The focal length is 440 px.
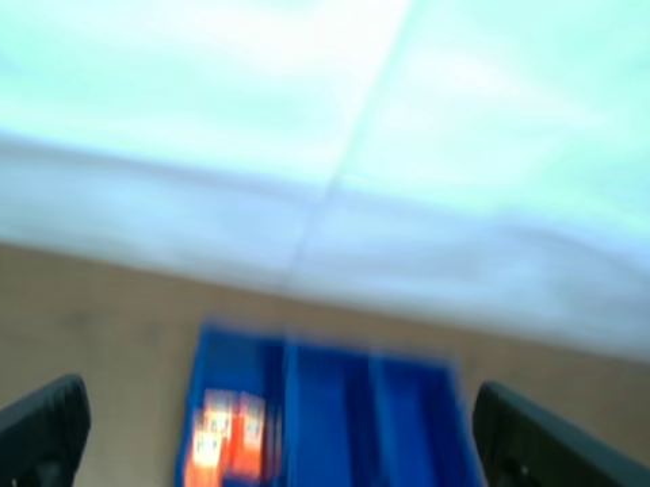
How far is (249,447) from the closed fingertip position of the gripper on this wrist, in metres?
0.399

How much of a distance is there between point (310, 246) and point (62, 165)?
0.980 ft

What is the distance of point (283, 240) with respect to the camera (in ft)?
1.764

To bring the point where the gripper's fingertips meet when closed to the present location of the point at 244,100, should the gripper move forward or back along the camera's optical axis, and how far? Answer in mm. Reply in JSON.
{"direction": "forward", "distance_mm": 311}

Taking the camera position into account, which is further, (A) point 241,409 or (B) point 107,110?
(A) point 241,409

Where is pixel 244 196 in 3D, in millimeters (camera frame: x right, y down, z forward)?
(-91, -52, 484)

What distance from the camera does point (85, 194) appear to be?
1.554ft

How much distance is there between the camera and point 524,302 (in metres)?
0.670

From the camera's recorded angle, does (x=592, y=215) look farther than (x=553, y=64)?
Yes

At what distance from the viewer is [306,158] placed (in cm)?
45.6

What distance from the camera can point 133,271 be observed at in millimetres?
564

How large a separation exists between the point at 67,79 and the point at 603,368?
2.898 ft

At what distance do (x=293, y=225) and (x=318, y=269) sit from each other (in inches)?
3.50

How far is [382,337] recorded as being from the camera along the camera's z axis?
2.130ft

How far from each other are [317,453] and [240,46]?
0.429 meters

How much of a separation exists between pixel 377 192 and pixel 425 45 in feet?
0.527

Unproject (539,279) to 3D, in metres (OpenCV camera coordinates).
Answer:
(0.287, 0.049, 0.631)

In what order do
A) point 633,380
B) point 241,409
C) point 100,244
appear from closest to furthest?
1. point 241,409
2. point 100,244
3. point 633,380

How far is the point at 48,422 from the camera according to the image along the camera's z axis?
8.1 cm

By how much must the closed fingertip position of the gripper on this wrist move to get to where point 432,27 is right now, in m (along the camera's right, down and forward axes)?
(0.099, -0.215, 0.279)

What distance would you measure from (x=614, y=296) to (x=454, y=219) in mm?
316

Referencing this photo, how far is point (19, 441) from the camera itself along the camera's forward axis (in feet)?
0.237

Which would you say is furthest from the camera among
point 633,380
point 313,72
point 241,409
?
point 633,380

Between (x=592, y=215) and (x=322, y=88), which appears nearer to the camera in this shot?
(x=322, y=88)

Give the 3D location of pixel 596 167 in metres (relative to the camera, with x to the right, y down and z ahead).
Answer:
(0.284, -0.081, 0.499)

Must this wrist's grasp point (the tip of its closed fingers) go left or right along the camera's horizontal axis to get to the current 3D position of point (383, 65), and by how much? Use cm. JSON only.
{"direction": "right", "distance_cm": 6.2}

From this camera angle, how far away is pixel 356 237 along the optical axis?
543 millimetres
